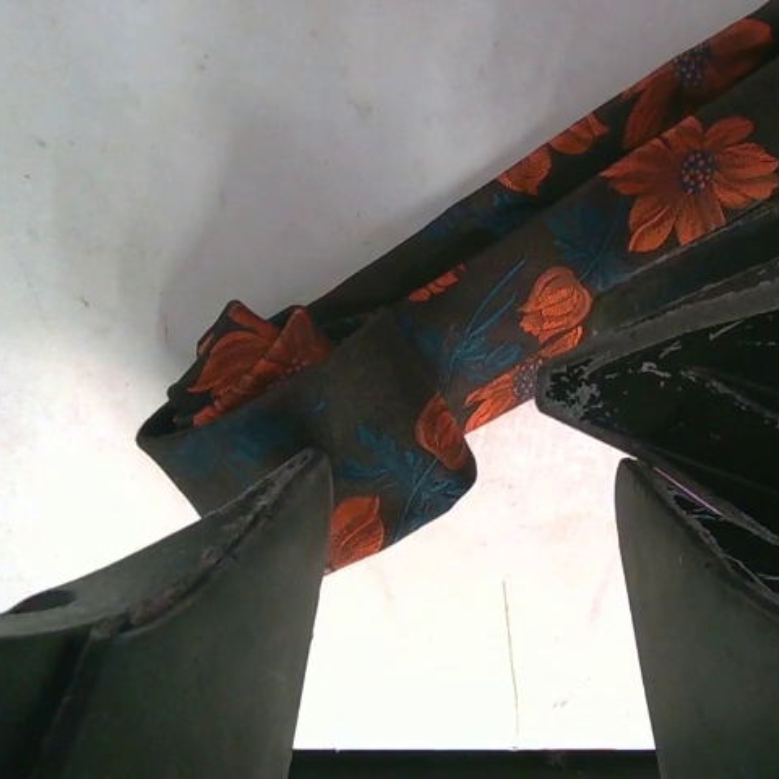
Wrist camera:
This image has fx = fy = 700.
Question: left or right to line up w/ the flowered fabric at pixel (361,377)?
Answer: left

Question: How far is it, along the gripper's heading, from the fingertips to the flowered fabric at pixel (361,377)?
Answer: 1.4 cm

